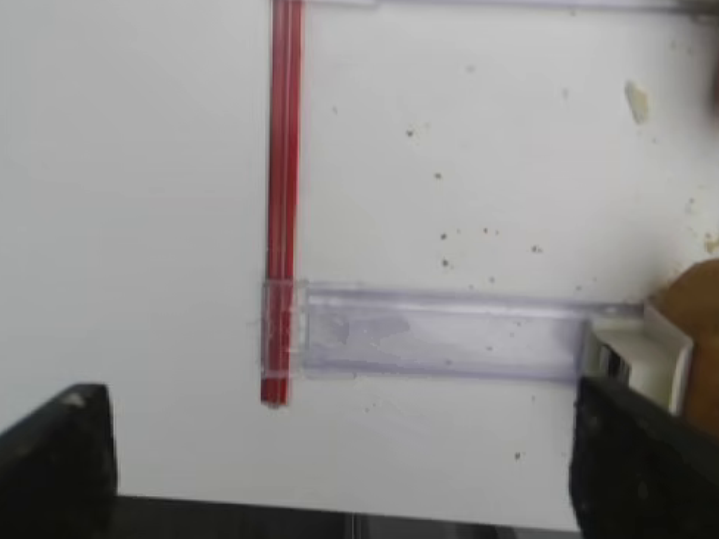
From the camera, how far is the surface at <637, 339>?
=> 25.5 centimeters
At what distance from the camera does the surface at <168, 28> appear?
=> 25.0 centimeters
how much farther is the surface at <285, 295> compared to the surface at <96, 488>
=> 16.4 centimeters
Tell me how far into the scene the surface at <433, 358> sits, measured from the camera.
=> 28.1 centimeters
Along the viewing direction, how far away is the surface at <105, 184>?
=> 26.5 centimeters
